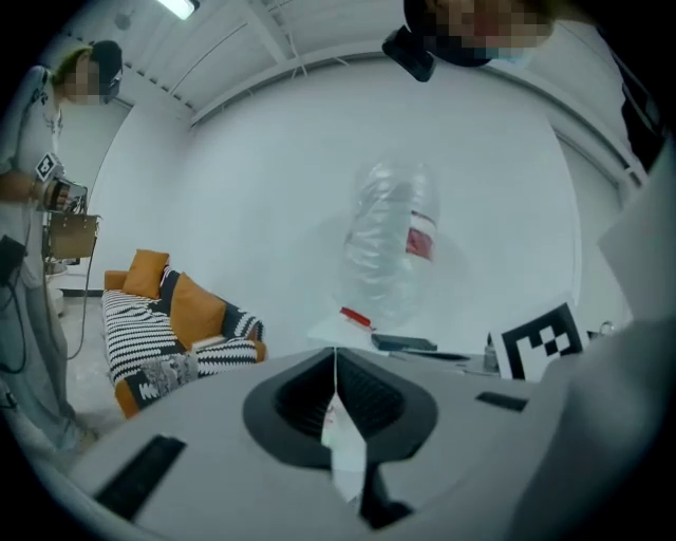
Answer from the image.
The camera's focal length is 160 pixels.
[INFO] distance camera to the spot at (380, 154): 66.2 centimeters
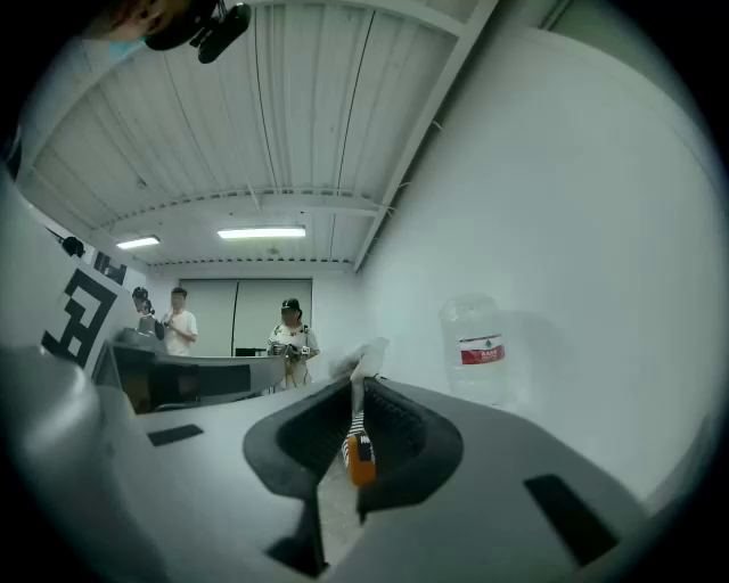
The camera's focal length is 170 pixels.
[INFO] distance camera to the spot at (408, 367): 163.5 centimeters
